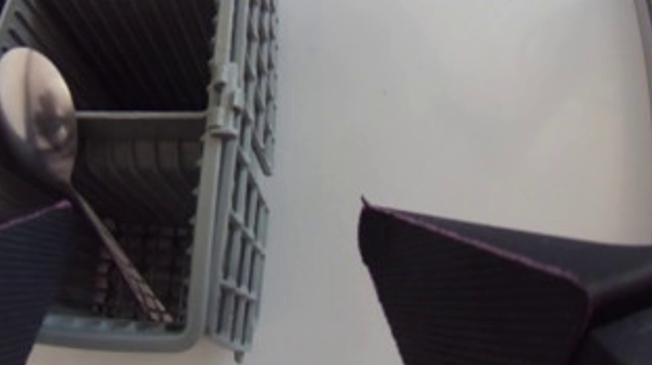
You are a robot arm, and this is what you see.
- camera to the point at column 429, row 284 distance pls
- 86 mm.
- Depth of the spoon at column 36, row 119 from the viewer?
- Estimated at 111 mm.
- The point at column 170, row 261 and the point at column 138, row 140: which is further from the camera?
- I think the point at column 170, row 261.
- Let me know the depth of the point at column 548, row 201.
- 230 mm.
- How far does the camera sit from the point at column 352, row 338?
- The camera is 207 mm from the point at column 352, row 338.
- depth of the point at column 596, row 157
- Estimated at 238 mm.
